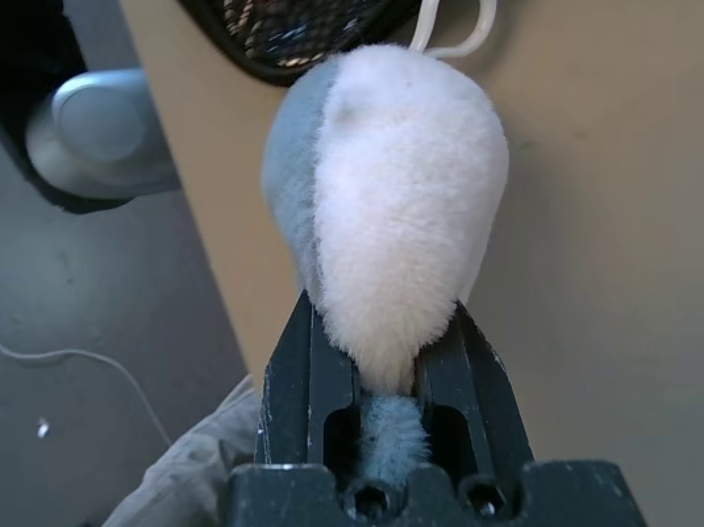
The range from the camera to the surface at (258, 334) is 0.20 meters.
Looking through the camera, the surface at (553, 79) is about 0.16 meters away.
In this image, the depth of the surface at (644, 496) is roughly 0.16 meters.
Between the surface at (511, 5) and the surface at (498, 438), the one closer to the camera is the surface at (498, 438).
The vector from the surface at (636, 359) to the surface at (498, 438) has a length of 0.10 meters.
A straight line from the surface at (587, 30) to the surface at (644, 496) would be 0.14 meters long.
